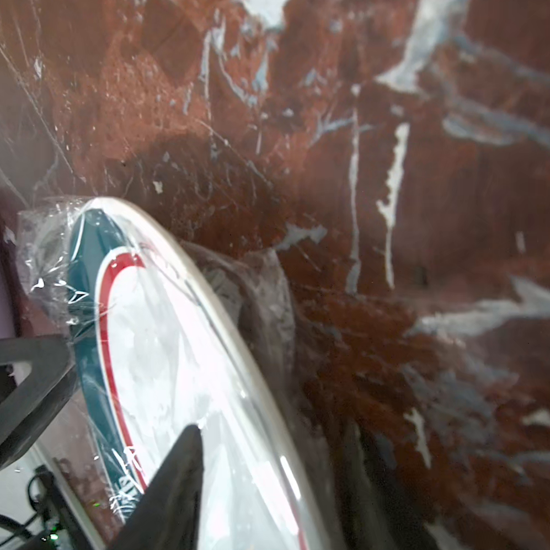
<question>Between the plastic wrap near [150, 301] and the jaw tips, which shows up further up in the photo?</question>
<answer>the plastic wrap near [150, 301]</answer>
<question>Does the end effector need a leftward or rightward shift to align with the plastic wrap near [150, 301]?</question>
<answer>left</answer>
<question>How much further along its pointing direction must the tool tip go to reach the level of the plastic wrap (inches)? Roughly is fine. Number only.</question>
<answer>2</answer>
